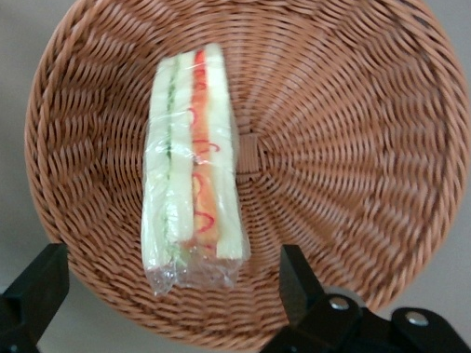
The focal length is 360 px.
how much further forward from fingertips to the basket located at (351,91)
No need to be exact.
4 inches
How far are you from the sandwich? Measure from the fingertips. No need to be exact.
2 inches
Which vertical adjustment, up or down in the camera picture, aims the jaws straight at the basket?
up
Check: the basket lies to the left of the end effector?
no
